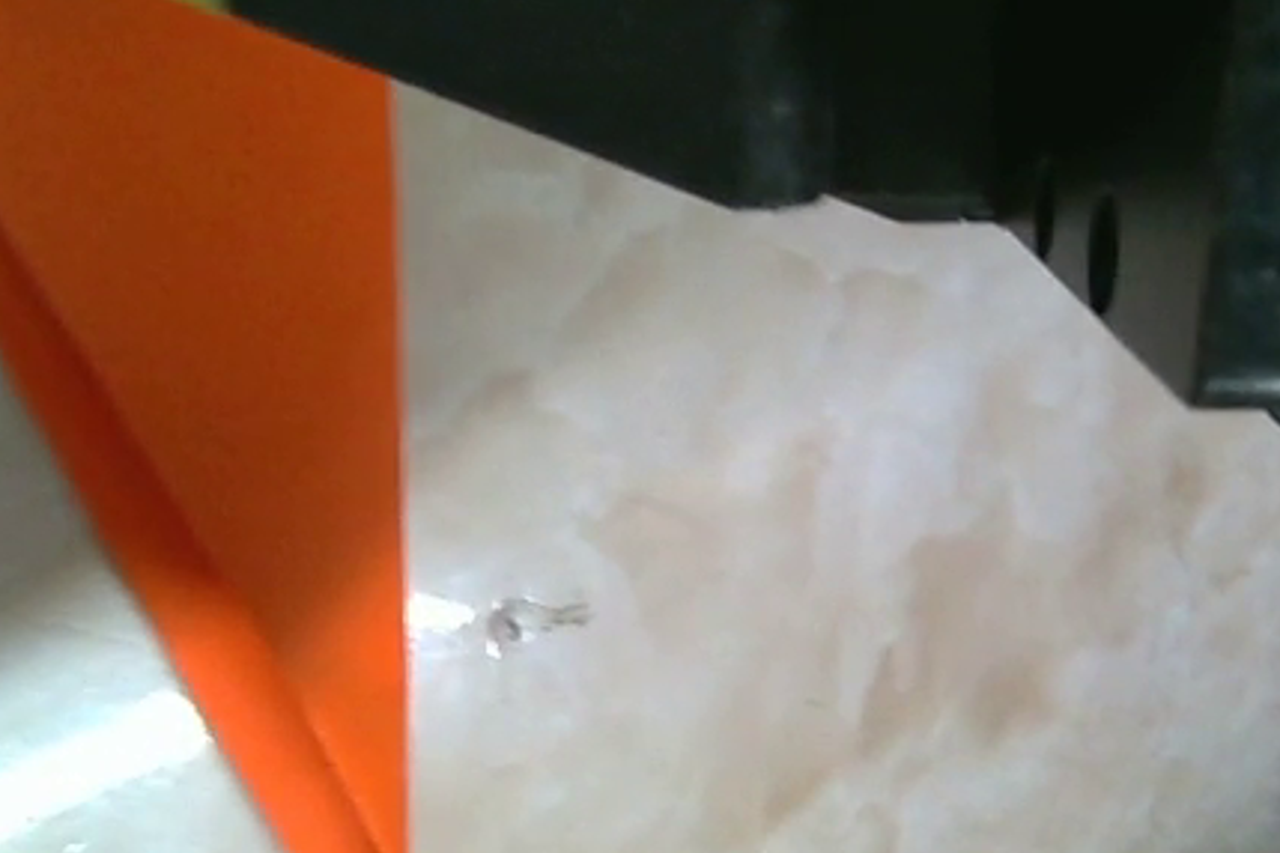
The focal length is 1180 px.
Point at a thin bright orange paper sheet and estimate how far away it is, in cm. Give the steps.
Location: (153, 192)
Endpoints: (48, 441), (393, 243)
Size in pixels = √((393 − 48)² + (441 − 243)²) = 398 px
Physical size ≈ 3.6 cm
Distance from the camera = focal length × physical size / size in pixels = 1180 × 3.6 / 398 = 10.7 cm
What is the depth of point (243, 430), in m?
0.112
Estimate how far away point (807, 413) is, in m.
0.169
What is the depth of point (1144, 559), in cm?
25.8
